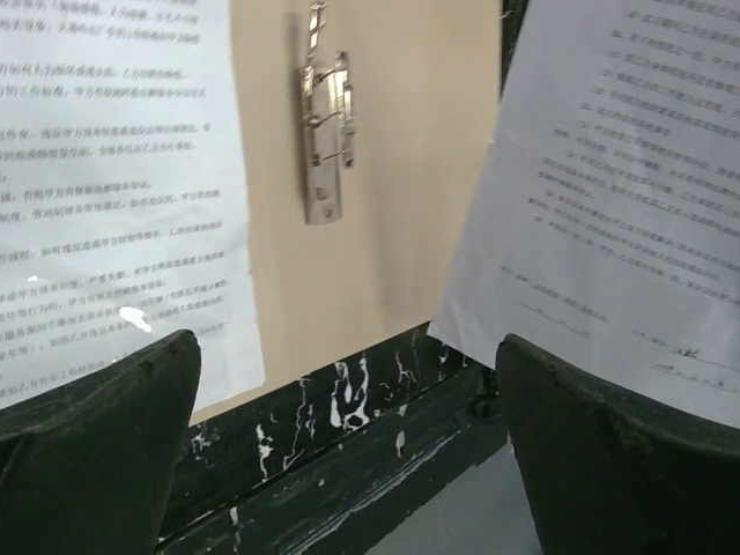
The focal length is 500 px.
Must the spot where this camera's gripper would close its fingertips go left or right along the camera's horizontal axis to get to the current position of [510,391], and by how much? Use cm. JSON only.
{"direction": "right", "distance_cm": 4.5}

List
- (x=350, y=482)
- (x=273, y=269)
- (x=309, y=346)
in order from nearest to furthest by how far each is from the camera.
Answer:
(x=273, y=269) < (x=309, y=346) < (x=350, y=482)

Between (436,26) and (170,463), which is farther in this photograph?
(436,26)

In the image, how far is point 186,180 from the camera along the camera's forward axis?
0.867 feet

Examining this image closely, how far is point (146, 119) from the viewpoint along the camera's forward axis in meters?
0.24

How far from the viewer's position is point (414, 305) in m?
0.42

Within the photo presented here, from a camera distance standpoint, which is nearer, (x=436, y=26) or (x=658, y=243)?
(x=658, y=243)

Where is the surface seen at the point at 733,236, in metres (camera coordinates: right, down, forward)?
(0.166, -0.019, 0.232)

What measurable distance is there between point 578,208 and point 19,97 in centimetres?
26.6

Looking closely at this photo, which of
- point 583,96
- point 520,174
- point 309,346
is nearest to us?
point 583,96

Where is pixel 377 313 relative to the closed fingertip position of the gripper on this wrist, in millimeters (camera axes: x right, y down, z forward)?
(13, 9, 243)

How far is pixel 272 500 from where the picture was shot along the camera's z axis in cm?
35.2

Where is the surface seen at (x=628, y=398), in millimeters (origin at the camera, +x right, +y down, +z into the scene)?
(49, 23, 95)

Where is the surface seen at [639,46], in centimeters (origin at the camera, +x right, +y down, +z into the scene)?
(12.1, -10.4, 22.8)

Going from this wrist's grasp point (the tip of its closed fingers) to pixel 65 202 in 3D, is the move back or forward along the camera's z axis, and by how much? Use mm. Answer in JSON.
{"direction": "forward", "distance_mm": 77}

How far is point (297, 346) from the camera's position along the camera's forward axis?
0.34 metres

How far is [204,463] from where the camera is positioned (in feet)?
1.00

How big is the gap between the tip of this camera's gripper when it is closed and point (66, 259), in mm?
162

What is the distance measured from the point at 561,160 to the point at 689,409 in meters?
0.15

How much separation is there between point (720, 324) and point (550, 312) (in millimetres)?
80

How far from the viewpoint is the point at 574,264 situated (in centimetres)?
27.2

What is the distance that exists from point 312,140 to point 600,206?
17.2 centimetres

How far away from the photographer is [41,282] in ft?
0.74

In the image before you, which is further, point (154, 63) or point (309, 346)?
point (309, 346)

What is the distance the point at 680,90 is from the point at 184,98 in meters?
0.24

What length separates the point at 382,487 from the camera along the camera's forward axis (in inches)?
17.23

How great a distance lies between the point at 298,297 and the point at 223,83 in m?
0.14
